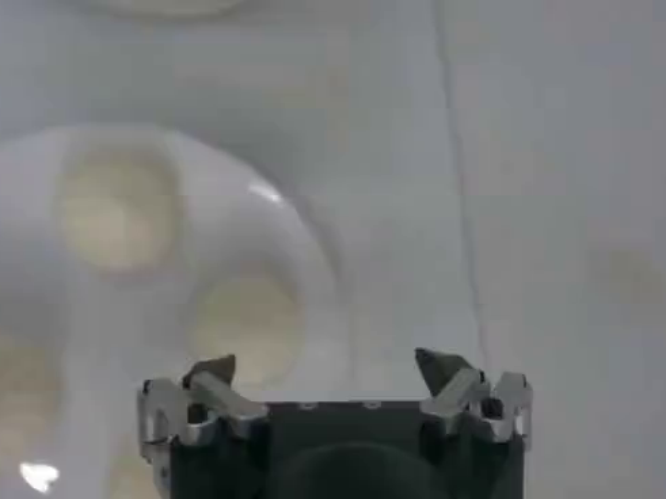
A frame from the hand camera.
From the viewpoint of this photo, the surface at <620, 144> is 32.4 cm away.
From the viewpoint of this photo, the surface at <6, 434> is 25.9 cm away.
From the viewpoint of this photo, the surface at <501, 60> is 41.3 cm away.
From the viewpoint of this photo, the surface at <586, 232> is 34.9 cm away.
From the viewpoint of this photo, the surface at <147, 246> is 31.0 cm away.
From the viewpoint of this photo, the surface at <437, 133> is 45.2 cm away.
